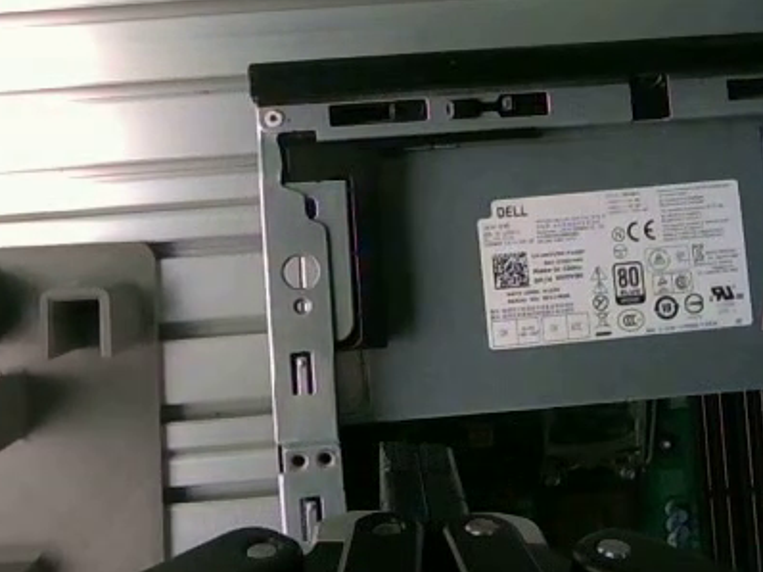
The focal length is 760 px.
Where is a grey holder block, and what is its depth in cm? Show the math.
Location: (83, 315)
Endpoints: (41, 322), (142, 322)
Size in pixels = 142 - 41 = 101 px
Actual size ≈ 4.7 cm
Distance from the camera = focal length · actual size / size in pixels = 760 · 4.7 / 101 = 35.4 cm
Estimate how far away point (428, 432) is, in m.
0.345
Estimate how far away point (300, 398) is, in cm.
20.0
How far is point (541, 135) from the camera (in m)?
0.218
